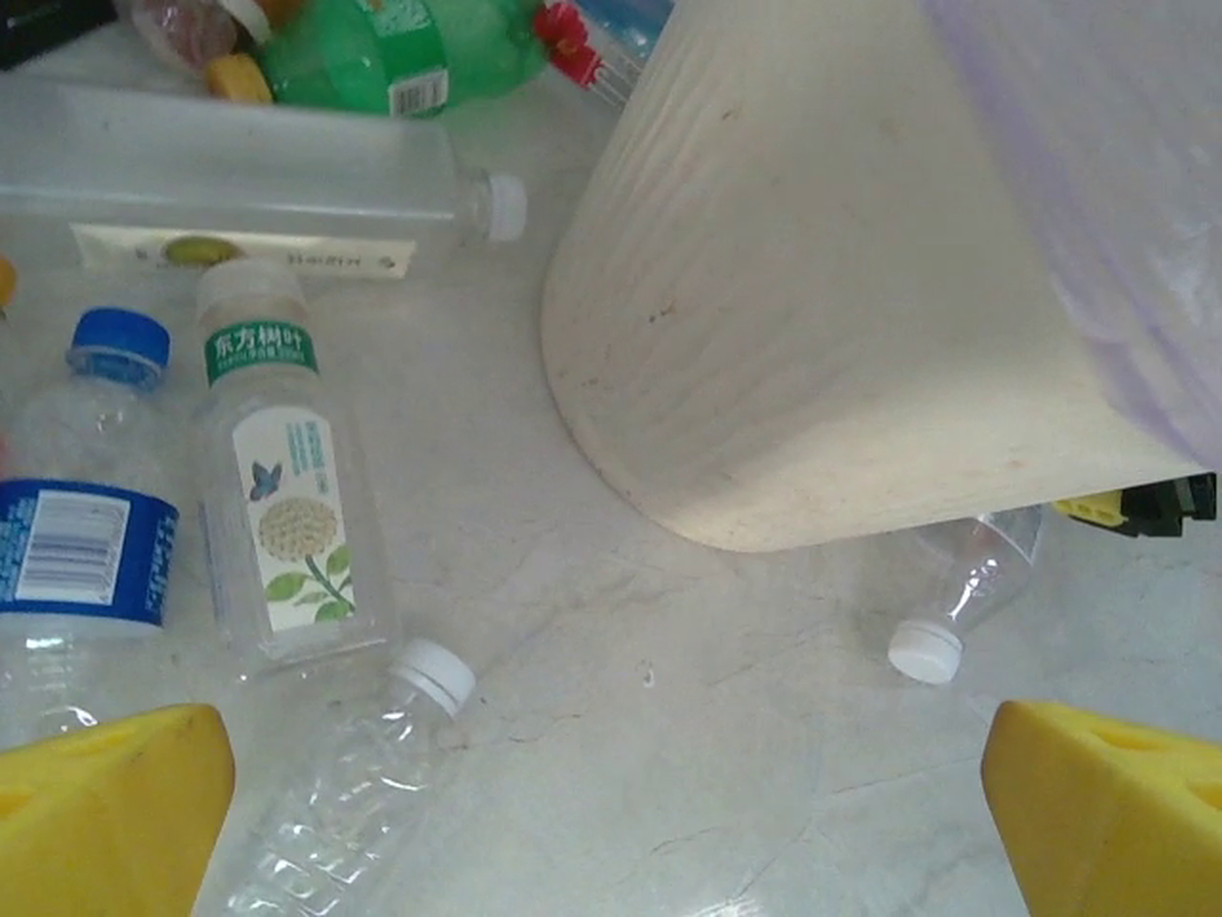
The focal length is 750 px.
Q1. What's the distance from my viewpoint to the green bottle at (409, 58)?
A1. approx. 0.326 metres

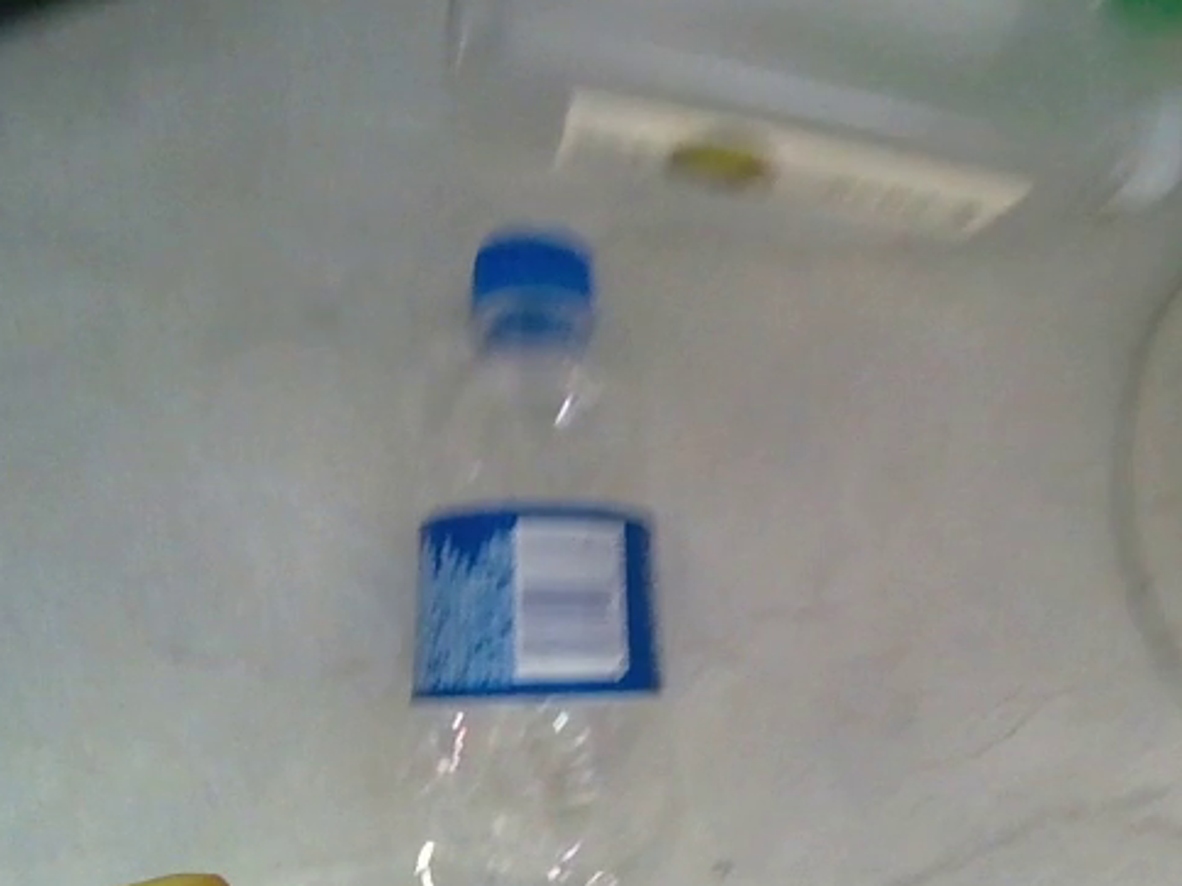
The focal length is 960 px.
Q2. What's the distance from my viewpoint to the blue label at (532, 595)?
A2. approx. 0.204 metres

